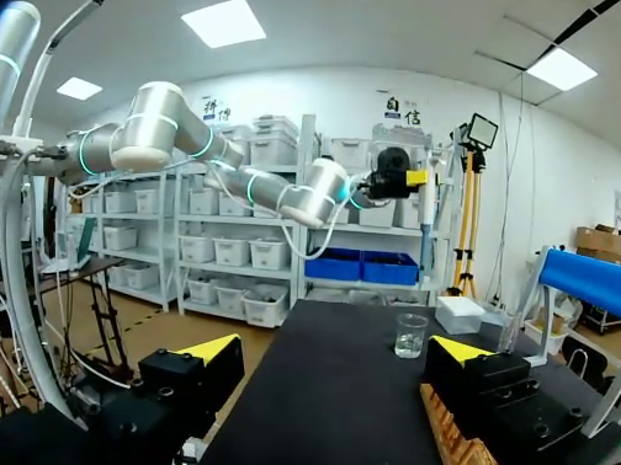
The depth of the surface at <495, 172> is seven feet.
The surface at <279, 203> lies at roughly two feet from the camera.
The range from the camera to the surface at <343, 87> is eight feet.
